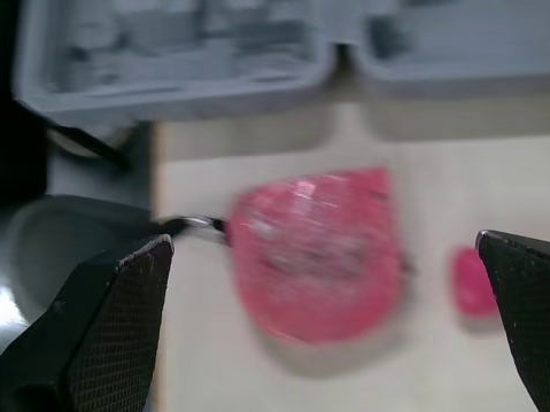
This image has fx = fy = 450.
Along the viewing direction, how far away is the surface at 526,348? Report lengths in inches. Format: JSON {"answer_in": 3.1}
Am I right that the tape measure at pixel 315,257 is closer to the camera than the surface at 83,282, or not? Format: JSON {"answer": false}
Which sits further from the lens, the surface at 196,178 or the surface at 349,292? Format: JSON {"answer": "surface at 196,178"}
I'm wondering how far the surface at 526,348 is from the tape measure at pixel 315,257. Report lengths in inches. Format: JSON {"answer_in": 3.0}
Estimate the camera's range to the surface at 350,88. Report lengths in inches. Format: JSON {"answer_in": 7.1}
